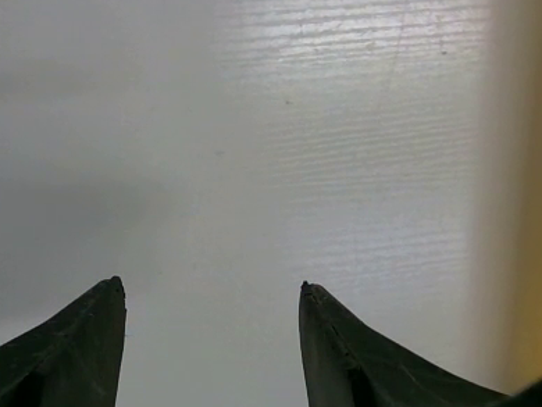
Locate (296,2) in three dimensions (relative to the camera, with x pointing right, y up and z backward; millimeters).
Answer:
(10, 80, -219)

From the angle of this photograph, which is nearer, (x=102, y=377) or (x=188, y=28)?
(x=102, y=377)

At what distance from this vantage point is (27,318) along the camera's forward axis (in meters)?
0.233

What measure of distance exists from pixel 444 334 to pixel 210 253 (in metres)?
0.136

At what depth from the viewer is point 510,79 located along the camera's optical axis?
0.253 metres

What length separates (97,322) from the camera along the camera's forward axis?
4.53 inches

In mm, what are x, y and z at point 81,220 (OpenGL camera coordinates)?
(-80, -7, -225)

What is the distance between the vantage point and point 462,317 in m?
0.290

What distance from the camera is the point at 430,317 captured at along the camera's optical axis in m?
0.285

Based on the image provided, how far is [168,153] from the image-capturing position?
0.740 feet

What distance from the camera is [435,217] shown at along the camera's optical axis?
0.874 ft

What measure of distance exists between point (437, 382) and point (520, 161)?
0.216 m

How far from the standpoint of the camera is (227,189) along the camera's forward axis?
23.6cm

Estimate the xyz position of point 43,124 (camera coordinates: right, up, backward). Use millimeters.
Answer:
(-89, 31, -210)

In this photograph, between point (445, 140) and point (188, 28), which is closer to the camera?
point (188, 28)

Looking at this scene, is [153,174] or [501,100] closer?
[153,174]

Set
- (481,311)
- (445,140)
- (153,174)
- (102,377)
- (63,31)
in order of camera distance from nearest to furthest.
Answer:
(102,377) < (63,31) < (153,174) < (445,140) < (481,311)

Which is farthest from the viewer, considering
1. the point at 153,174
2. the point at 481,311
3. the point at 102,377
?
the point at 481,311

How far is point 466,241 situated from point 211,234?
0.128 metres

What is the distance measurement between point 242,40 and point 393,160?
0.087 meters

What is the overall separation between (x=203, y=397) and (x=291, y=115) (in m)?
0.145

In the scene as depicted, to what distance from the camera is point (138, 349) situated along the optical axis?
0.822 ft

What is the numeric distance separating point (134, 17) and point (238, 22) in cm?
4.0
